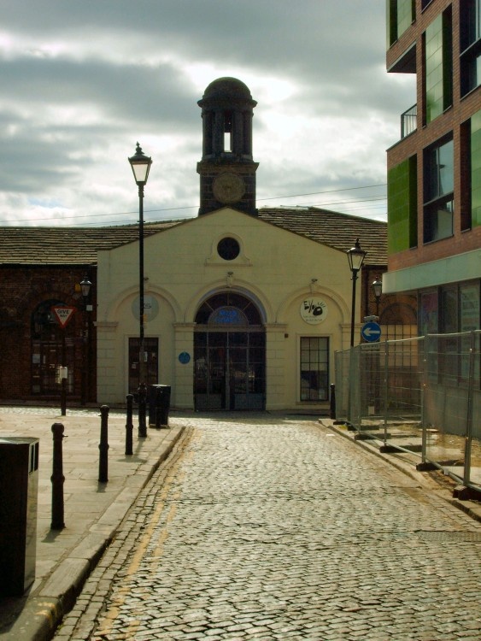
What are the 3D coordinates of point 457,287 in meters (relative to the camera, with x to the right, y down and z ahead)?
(5.35, -0.81, 21.77)

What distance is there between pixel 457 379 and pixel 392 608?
6130mm

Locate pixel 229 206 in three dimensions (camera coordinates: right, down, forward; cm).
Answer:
(-47, -479, 3709)

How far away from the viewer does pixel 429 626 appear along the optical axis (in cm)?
566

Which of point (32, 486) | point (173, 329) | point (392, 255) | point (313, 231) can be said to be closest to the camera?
point (32, 486)

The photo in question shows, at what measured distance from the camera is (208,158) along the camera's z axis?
128 ft

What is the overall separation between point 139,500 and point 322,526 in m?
2.71

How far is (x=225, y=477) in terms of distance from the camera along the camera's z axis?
1292cm

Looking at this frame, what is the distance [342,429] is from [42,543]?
1493 centimetres

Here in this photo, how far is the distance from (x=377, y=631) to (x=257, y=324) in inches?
1235

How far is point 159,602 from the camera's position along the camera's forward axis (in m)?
6.20

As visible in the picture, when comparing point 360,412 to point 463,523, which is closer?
point 463,523

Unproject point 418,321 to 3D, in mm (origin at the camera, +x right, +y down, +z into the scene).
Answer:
(5097, 37, 25344)

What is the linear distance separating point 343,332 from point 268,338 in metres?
3.19

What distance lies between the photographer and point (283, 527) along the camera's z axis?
893cm

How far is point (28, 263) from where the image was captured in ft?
123

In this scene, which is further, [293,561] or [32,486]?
[293,561]

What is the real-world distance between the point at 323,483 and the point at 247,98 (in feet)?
94.1

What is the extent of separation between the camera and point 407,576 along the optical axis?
22.8 feet

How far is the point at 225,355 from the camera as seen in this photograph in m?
36.7

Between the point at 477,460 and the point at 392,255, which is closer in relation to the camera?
the point at 477,460

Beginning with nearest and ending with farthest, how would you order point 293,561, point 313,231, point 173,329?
point 293,561, point 173,329, point 313,231

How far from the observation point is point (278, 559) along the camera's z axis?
7.48 m
